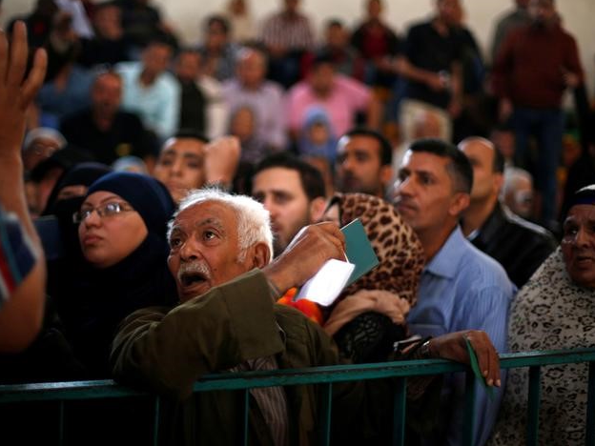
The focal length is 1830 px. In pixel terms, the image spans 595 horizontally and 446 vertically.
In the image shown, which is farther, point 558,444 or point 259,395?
point 558,444

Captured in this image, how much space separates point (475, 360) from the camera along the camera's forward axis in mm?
4973

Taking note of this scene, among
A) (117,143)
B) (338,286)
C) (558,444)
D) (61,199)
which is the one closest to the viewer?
(338,286)

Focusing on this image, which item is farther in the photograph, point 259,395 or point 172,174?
point 172,174

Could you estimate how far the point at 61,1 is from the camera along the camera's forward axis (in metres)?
16.2

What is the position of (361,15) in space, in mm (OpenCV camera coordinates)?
(958, -3087, 27273)

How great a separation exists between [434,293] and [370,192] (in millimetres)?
3901

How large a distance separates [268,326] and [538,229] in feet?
18.0

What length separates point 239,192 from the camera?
33.6 ft

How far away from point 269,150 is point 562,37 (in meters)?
3.94

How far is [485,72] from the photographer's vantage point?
23.3m

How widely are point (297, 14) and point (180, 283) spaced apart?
63.0 ft

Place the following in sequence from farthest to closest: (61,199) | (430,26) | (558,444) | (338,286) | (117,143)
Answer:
(430,26)
(117,143)
(61,199)
(558,444)
(338,286)

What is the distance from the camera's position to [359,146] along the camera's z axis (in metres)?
11.3

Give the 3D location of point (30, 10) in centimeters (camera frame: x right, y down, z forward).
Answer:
(-342, -271, 2342)

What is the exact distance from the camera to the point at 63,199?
320 inches

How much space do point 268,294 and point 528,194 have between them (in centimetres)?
1086

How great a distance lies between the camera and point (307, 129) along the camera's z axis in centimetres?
1917

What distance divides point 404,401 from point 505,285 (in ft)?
6.85

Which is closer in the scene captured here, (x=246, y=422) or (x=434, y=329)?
(x=246, y=422)

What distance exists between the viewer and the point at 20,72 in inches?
142

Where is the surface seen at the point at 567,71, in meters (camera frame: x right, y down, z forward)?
(2.38, -1.33, 16.12)

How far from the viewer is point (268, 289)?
4399 millimetres
